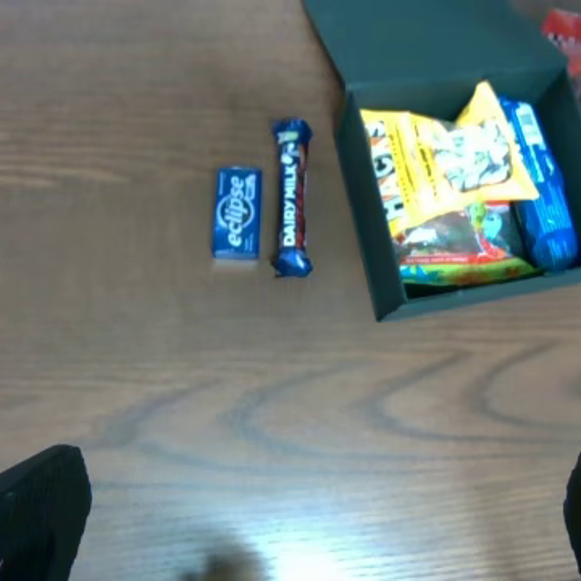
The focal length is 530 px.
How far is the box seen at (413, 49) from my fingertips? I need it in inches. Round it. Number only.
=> 18
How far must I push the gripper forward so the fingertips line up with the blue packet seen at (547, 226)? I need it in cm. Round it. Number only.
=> 36
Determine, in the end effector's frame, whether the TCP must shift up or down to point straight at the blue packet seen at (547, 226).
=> down
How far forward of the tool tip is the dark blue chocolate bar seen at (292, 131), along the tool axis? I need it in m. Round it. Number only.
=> 0.41
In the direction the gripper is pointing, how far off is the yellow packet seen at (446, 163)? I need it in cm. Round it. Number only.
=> 37
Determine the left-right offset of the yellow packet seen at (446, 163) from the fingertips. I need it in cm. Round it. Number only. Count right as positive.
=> 10
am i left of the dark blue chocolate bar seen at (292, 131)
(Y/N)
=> N
